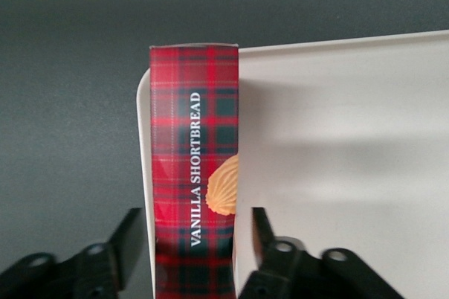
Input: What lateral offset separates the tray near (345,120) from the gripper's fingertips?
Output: right 5 in
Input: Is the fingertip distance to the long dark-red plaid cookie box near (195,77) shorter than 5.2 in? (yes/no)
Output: yes
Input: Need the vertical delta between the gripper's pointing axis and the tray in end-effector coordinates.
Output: up 2 in
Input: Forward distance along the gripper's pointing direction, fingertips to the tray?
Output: 3 in
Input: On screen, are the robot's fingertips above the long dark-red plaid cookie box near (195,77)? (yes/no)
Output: no
